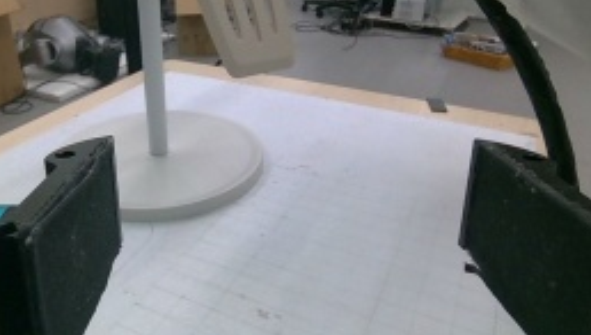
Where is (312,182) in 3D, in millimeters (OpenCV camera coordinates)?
(15, 14, 479)

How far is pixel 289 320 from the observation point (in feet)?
1.07

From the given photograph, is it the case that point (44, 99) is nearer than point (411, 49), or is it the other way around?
point (44, 99)

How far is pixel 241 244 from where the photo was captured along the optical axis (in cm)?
39.0

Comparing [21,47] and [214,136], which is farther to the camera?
[21,47]

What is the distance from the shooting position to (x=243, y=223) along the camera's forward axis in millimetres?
414

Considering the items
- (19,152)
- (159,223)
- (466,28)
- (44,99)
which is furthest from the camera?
(466,28)

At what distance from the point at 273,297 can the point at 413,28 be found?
11.899 ft

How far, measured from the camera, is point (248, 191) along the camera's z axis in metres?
0.46

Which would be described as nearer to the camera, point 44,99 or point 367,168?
point 367,168

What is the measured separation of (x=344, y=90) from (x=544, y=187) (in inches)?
26.54

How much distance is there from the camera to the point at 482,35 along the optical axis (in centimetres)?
336.1

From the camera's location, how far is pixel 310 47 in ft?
10.67

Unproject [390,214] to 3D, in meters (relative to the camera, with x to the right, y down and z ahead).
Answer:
(0.080, 0.040, 0.439)

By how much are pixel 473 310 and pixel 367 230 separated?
0.10m

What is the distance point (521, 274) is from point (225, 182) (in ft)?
1.25

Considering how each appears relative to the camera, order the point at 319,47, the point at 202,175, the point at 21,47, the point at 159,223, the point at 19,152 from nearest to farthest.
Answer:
the point at 159,223 → the point at 202,175 → the point at 19,152 → the point at 21,47 → the point at 319,47

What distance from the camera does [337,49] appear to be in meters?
3.24

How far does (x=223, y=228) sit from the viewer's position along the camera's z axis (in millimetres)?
408

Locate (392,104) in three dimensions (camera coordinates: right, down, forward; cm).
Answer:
(13.2, -8.8, 70.3)

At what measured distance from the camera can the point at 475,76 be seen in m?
2.88

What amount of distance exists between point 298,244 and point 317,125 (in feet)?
0.76

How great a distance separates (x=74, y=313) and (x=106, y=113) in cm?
56.7
